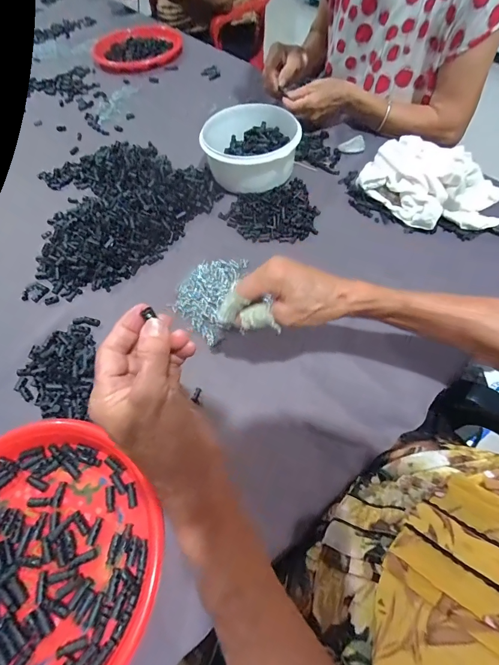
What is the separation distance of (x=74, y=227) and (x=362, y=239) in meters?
0.450

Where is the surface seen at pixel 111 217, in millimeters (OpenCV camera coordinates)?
(-215, -179, 539)

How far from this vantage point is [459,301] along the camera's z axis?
31.4 cm

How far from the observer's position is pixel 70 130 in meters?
0.747

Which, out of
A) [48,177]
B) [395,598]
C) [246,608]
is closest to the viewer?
[246,608]

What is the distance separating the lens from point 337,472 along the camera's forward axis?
369mm

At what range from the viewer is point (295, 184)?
1.964 feet

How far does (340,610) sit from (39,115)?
1022mm

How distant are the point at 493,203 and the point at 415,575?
1.788 ft

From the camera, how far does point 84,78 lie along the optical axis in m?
0.868

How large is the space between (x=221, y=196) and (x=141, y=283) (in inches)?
8.33

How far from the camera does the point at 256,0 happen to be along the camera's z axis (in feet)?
3.595

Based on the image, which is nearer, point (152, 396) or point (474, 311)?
point (152, 396)

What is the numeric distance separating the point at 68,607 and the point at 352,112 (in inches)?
31.59

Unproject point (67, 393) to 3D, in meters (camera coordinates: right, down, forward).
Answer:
(-0.217, 0.073, 0.413)

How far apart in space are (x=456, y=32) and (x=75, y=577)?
2.784 feet

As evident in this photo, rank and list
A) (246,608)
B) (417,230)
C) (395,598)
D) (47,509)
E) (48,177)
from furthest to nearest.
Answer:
(48,177) > (417,230) > (47,509) > (395,598) > (246,608)

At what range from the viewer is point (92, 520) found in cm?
34.6

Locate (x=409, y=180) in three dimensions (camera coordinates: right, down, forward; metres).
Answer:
(0.240, -0.229, 0.521)

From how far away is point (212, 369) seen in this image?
431 millimetres

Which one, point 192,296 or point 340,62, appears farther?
point 340,62

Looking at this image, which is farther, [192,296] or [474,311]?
[192,296]

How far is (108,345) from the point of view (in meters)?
0.237
